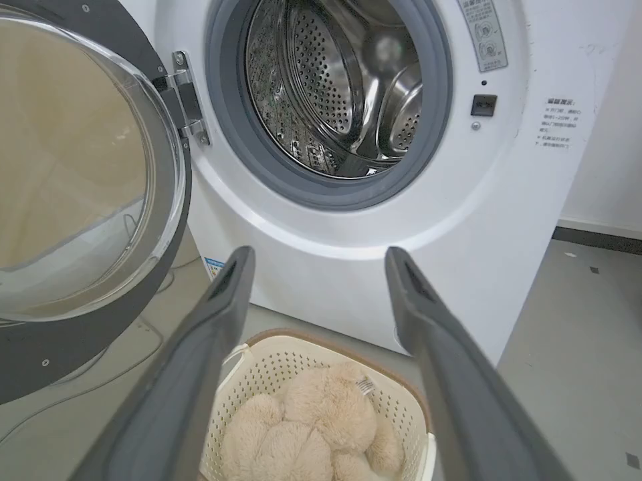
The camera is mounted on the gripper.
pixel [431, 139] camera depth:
0.38 meters
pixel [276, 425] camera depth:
0.46 meters
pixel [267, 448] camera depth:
0.43 meters
